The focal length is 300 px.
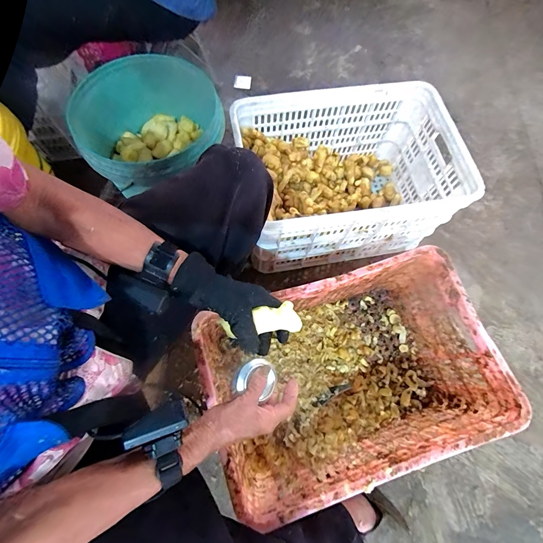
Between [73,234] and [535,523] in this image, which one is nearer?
[73,234]

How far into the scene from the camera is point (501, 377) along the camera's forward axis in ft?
1.783

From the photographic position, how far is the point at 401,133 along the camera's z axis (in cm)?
87.6

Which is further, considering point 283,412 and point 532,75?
point 532,75

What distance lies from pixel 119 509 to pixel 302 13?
1782 millimetres

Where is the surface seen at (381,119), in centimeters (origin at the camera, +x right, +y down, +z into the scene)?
(30.7, -42.5, 83.7)

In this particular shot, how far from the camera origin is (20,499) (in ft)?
0.974

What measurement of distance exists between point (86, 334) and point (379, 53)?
1.413 metres

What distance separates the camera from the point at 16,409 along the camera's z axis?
0.248 m

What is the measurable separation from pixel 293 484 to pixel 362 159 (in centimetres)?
87.7

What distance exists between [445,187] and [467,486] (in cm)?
71.8

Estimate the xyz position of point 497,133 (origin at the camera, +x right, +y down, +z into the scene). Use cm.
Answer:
(80.8, -49.2, 107.1)

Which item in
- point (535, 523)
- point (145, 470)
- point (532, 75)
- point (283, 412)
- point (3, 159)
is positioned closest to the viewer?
point (3, 159)

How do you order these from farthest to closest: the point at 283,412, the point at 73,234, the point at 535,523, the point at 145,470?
the point at 535,523 → the point at 283,412 → the point at 73,234 → the point at 145,470

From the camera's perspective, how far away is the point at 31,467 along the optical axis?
0.311m

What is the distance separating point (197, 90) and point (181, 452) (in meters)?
0.757

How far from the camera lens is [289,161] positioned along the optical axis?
81.9 centimetres

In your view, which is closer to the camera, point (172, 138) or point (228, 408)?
point (228, 408)

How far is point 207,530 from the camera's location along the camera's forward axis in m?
0.348

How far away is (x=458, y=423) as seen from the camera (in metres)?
0.573

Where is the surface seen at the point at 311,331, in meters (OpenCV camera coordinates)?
(0.102, 0.151, 0.762)

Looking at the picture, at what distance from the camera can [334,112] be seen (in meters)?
0.791

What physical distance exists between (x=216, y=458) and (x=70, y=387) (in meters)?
0.486
